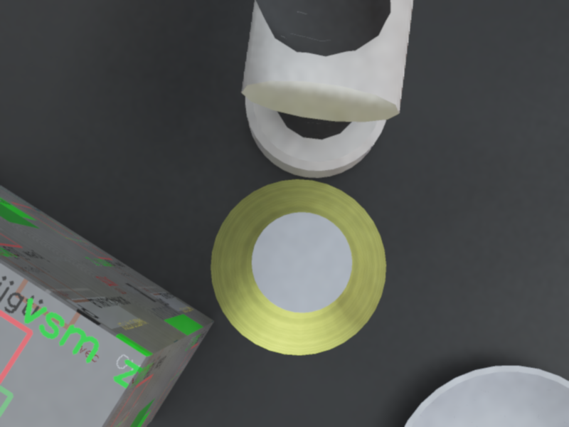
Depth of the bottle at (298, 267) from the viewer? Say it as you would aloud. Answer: Twenty-four centimetres
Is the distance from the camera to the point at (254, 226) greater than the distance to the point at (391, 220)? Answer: No
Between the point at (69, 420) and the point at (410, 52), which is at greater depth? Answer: The point at (410, 52)
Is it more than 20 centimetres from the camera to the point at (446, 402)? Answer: Yes
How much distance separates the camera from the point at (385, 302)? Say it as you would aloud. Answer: Forty-three centimetres
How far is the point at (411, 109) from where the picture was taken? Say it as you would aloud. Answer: Forty-four centimetres
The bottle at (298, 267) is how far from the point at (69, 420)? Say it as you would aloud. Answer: Eight centimetres
